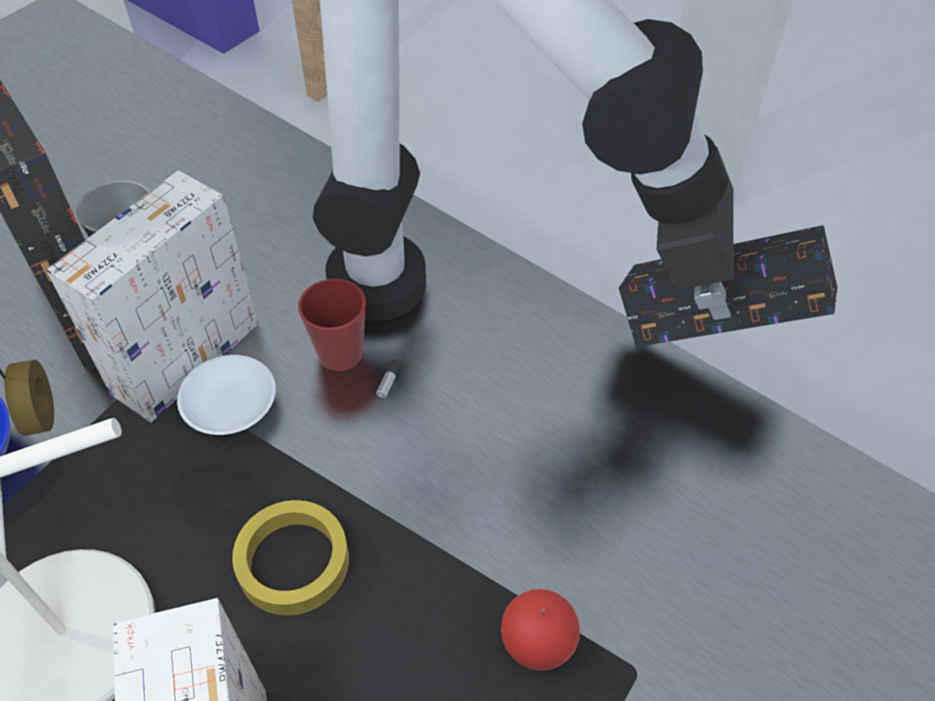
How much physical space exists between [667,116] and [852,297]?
132.5cm

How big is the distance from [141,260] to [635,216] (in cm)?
137.4

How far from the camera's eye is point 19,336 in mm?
1017

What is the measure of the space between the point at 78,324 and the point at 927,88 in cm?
213.3

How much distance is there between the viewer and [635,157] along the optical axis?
752 millimetres

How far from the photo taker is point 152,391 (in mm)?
927

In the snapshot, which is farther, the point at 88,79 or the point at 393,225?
the point at 88,79

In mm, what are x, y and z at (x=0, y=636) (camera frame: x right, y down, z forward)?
(-395, 242, 801)

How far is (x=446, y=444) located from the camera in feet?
3.064

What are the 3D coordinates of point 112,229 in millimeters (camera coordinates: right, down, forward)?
(-318, -108, 849)

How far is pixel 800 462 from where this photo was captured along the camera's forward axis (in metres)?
0.922

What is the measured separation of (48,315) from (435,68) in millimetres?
1512

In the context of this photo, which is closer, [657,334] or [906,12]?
[657,334]

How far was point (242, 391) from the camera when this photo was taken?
96.8cm

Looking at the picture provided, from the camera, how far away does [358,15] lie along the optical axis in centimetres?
75.4

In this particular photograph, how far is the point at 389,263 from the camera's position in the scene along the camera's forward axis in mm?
995

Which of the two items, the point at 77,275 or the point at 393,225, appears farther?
the point at 393,225
